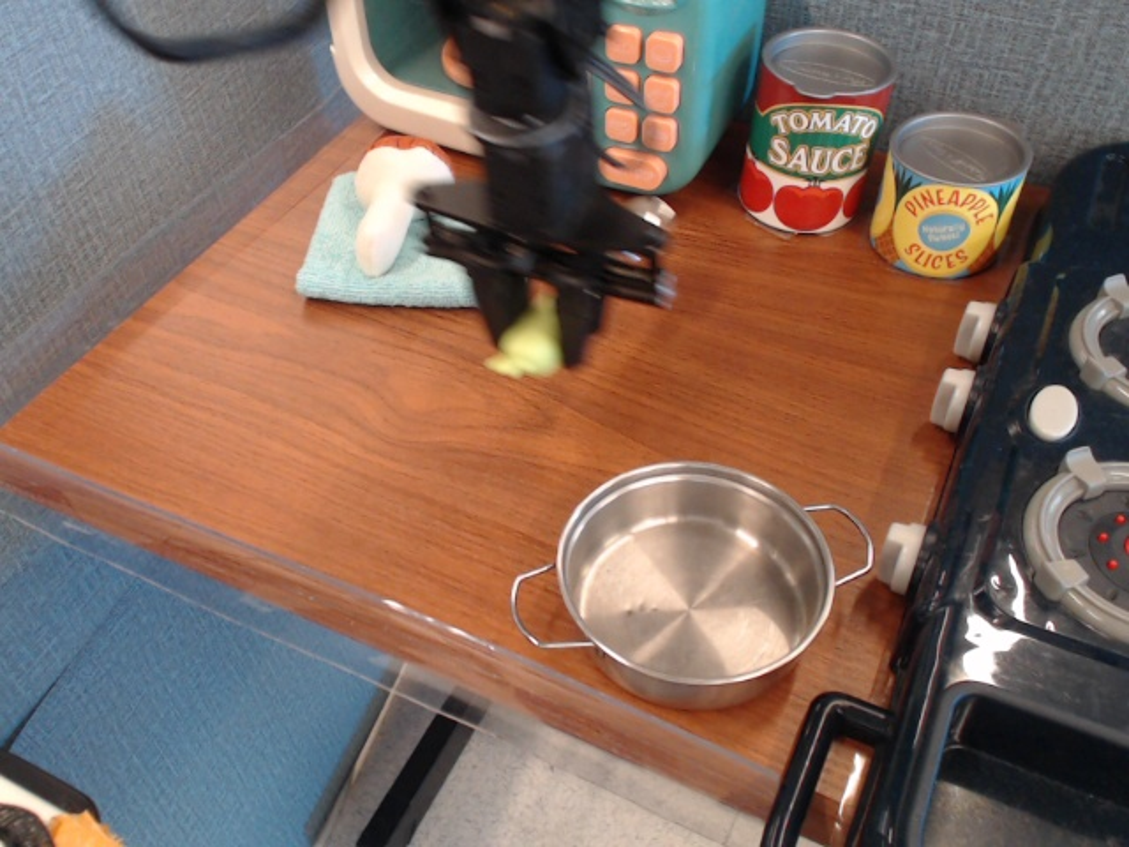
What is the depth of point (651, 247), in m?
0.384
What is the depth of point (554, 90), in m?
0.356
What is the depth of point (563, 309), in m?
0.412
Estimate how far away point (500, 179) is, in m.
0.380
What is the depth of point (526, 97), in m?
0.351
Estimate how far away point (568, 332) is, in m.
0.421
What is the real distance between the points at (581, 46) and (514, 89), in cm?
2.6
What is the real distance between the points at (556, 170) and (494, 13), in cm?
5.6
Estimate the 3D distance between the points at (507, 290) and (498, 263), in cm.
1.7
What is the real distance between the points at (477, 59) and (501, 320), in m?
0.114
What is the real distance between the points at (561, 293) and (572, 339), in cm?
2.4
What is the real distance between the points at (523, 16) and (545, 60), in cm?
1.5
